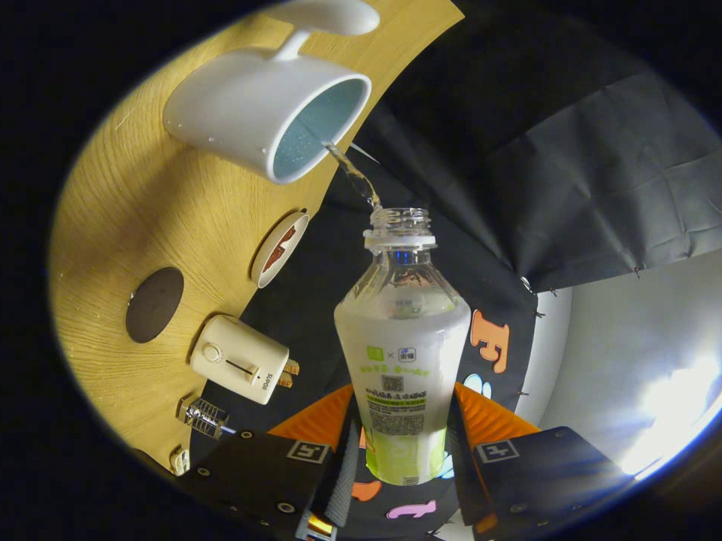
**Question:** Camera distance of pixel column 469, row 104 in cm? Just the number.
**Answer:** 63.2

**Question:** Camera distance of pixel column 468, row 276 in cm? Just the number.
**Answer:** 106.1

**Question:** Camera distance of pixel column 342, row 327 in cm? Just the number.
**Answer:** 9.0

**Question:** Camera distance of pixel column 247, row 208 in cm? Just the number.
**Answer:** 22.8

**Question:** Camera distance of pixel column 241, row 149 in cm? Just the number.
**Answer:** 6.4

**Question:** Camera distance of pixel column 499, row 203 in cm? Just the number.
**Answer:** 96.4

